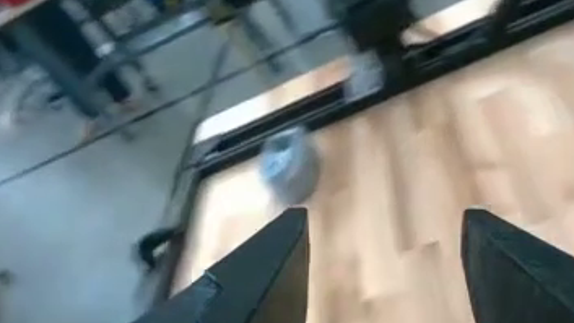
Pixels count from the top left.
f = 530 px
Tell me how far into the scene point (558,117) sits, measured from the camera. About 553 millimetres from the camera.
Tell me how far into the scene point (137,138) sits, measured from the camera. About 3382 millimetres from the camera.
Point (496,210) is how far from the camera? Close to 518 millimetres.
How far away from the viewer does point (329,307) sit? Roughly 554 millimetres.
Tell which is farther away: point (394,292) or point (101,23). Point (101,23) sits farther back.
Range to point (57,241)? Estimated at 2984 millimetres.
